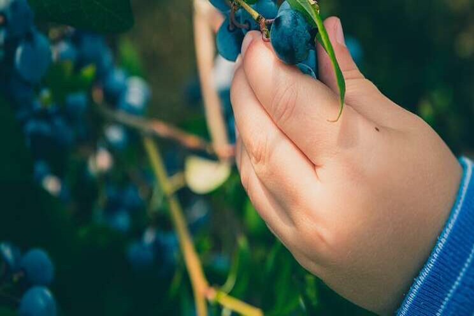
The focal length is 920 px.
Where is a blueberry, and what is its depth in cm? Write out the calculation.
Position in the image: (291, 37)
Edge pixels: (288, 10), (294, 64)
Size in the image = sqrt((294 - 288)^2 + (64 - 10)^2) = 54 px
Physical size ≈ 1.5 cm
Depth = focal length * physical size / size in the image = 920 * 1.5 / 54 = 25.6 cm
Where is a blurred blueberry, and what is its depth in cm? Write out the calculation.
Position in the image: (33, 57)
Edge pixels: (28, 81), (37, 32)
Size in the image = sqrt((37 - 28)^2 + (81 - 32)^2) = 50 px
Physical size ≈ 1.8 cm
Depth = focal length * physical size / size in the image = 920 * 1.8 / 50 = 33.1 cm
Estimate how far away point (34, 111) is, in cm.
37.1
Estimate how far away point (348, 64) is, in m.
0.288
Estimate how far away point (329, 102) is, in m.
0.269
